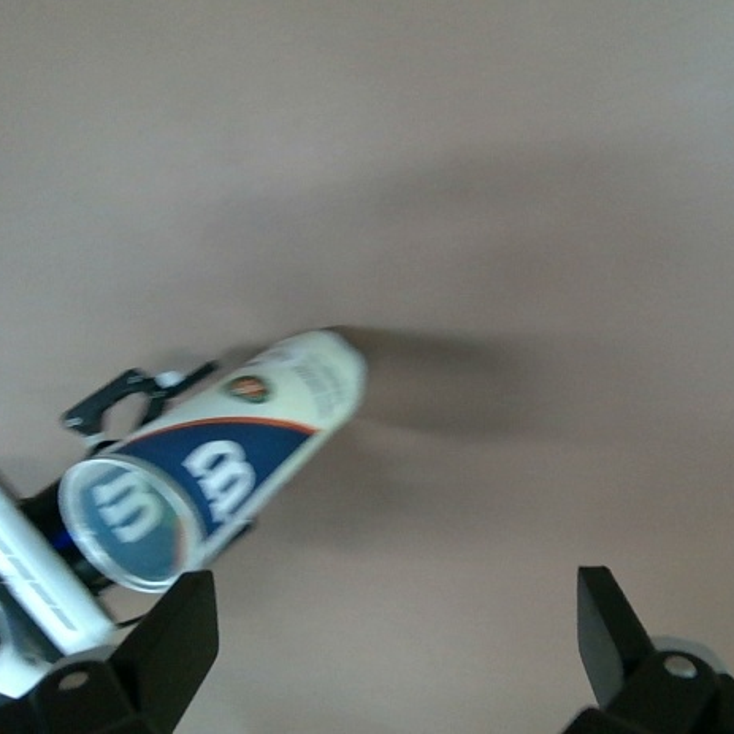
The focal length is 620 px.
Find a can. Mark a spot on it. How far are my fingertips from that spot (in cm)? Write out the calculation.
Where the fingertips would meet: pixel (397, 579), depth ≈ 16.4 cm
Can: pixel (133, 527), depth ≈ 34.3 cm
Ahead = object depth - fingertip depth = 34.3 - 16.4 = 17.9 cm
Right of the fingertips ≈ -16.0 cm
Down from the fingertips ≈ 3.7 cm
Distance = √(ahead² + right² + down²) = √(17.9² + (-16.0)² + 3.7²) = 24.3 cm
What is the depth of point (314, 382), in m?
0.404
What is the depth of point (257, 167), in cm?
43.2
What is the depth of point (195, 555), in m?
0.296
